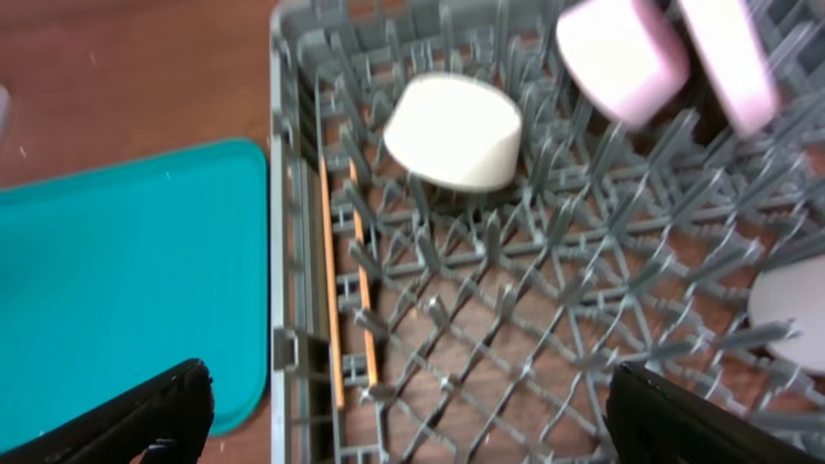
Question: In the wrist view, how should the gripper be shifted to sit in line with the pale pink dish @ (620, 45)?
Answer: 15.4cm right; 6.8cm up

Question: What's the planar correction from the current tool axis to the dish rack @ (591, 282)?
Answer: 13.0cm right; 8.8cm down

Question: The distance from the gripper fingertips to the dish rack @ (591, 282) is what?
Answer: around 24.3cm

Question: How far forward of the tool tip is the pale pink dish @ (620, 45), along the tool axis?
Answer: around 26.4cm

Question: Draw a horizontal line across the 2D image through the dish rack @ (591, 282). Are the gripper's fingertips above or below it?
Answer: below

